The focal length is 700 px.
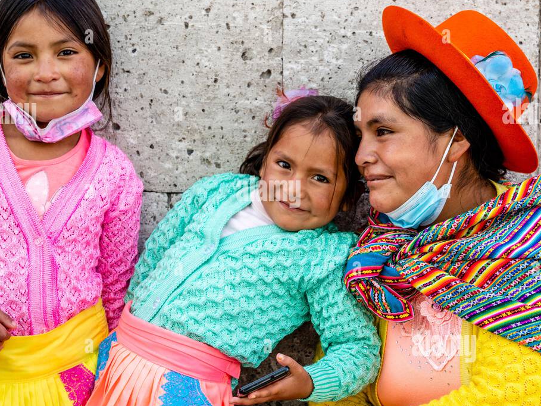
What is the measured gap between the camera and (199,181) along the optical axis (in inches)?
120

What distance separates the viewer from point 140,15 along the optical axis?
321cm

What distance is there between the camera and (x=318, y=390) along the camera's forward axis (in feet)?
8.41

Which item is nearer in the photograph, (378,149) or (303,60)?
(378,149)

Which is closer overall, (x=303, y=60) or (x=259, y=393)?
(x=259, y=393)

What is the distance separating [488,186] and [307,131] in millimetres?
752

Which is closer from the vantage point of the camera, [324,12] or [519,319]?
[519,319]

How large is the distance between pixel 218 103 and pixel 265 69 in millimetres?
269

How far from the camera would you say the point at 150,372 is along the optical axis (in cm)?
264

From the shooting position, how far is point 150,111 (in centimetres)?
325

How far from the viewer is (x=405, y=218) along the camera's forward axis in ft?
8.87

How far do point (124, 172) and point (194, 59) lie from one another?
65cm

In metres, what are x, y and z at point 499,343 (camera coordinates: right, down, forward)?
(0.83, 0.51, 2.50)

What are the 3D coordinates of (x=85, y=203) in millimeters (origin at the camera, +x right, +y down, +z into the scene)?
(-743, 4, 2795)

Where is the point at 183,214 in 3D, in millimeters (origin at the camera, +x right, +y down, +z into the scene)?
(-371, 49, 2954)

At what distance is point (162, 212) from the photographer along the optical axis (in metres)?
3.29

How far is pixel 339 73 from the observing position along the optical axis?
10.6 ft

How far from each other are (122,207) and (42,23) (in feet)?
2.62

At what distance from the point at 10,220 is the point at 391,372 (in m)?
1.60

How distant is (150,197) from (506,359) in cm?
173

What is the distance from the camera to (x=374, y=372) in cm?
274
